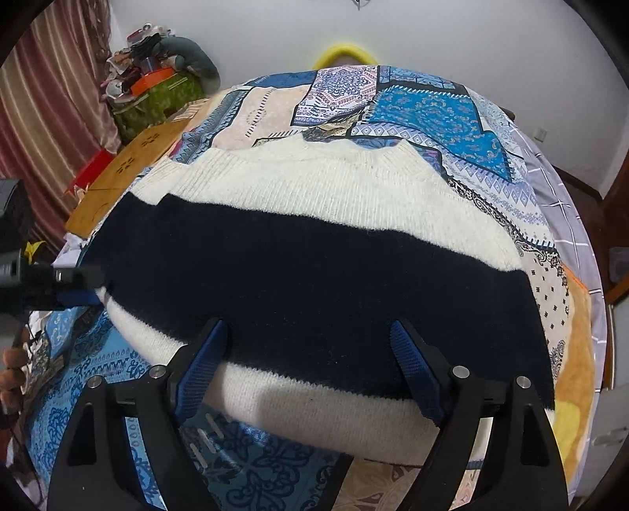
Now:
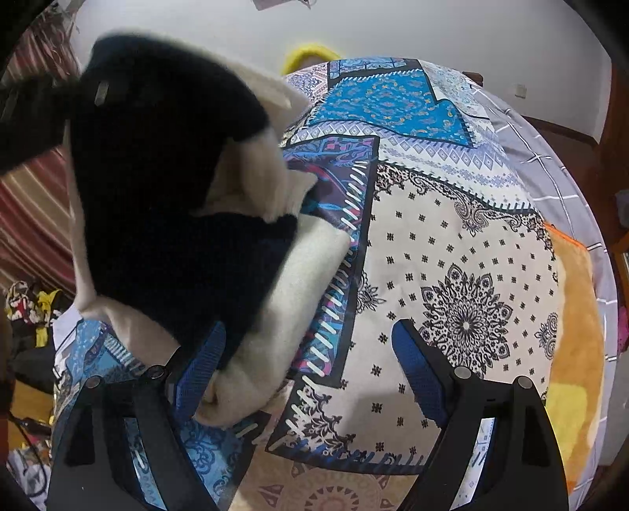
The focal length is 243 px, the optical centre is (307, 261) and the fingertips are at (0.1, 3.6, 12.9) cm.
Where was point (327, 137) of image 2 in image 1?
[391, 138]
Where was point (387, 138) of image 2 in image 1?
[444, 154]
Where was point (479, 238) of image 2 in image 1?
[515, 265]
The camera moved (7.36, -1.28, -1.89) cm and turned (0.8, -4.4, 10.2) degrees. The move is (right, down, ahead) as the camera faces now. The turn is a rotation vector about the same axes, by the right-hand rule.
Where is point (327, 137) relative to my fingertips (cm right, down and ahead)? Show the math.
In image 1: (391, 138)
Lens distortion: too large to triangulate
Depth ≈ 27.9 cm
Right of the camera ≈ 2.5 cm
Down from the camera ≈ -15.7 cm
Offset = (right, down, depth) - fingertips = (2.5, -15.7, 27.9) - (0.1, 3.6, 12.9) = (2.4, -19.3, 15.0) cm
Is that point where the fingertips would close? no
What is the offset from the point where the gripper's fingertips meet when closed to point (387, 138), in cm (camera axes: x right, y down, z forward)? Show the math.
In image 1: (444, 154)
Lens distortion: too large to triangulate
Depth ≈ 27.0 cm
Right of the camera ≈ 10.2 cm
Down from the camera ≈ -15.8 cm
Offset = (right, down, depth) - fingertips = (10.2, -15.8, 27.0) - (0.1, 3.6, 12.9) = (10.1, -19.4, 14.1) cm
Is that point where the fingertips would close? no
